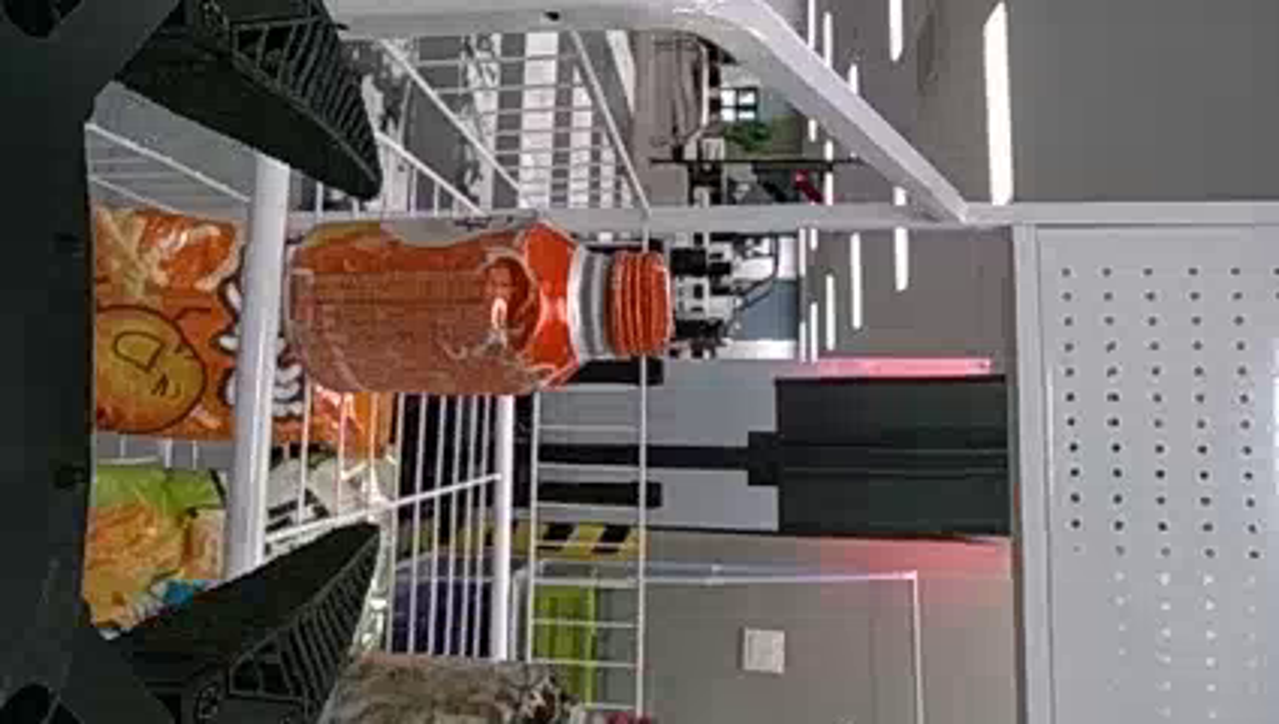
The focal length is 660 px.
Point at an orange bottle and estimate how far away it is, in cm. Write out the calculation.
Position in the image: (441, 309)
Endpoints: (288, 306), (668, 306)
Span in pixels = 668 - 288 = 380 px
Actual span ≈ 12.9 cm
Depth = focal length × actual span / span in pixels = 660 × 12.9 / 380 = 22.4 cm
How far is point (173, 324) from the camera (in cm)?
39.2
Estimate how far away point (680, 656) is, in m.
2.020
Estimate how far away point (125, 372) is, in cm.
39.0
